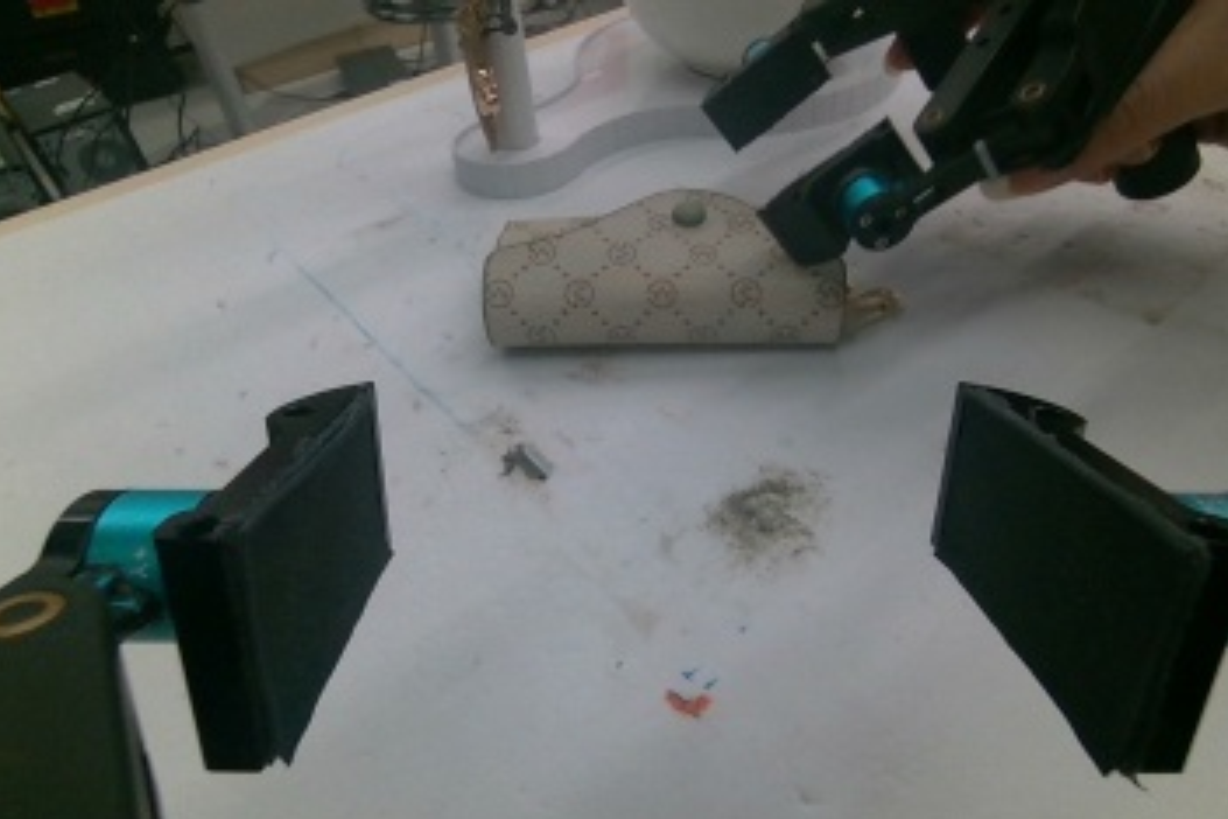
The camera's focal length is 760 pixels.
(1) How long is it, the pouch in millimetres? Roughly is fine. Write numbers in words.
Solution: One hundred seven millimetres
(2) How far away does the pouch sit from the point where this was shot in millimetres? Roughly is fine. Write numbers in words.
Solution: Two hundred twenty-five millimetres
